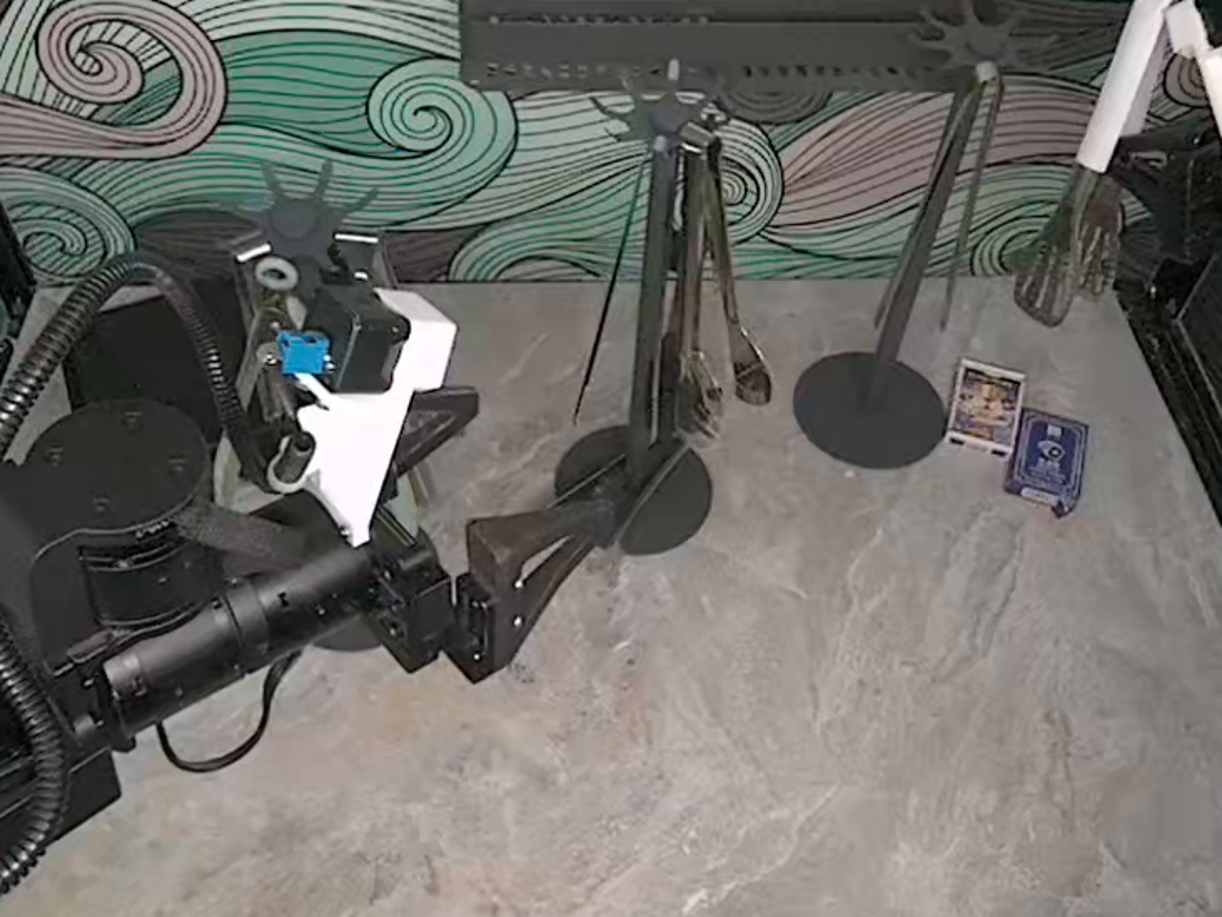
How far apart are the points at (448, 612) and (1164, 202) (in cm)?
50.9
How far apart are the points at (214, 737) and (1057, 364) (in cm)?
84.2
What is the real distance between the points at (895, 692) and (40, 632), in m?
0.738
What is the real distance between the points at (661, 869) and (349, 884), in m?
0.222
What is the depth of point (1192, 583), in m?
1.015
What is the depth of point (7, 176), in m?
1.173
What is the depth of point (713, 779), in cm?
90.8
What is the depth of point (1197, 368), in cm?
124.5
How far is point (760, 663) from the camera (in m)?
0.969
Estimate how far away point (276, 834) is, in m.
0.882
